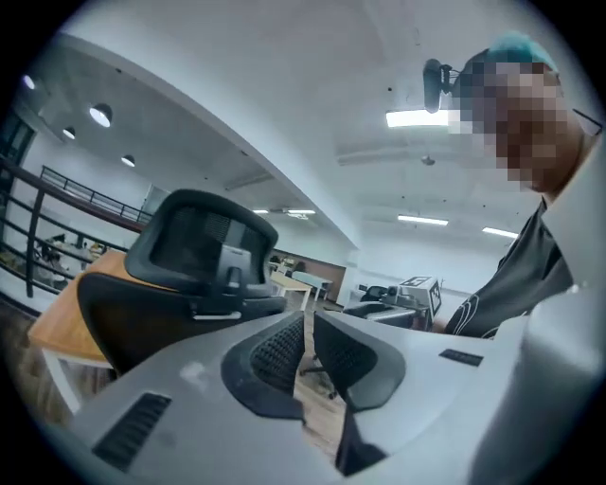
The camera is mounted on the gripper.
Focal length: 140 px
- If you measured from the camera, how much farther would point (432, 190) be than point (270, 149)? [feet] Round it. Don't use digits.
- three feet
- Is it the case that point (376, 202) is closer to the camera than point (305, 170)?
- no
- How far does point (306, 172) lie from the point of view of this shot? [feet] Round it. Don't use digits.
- seven feet
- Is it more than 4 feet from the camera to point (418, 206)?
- yes
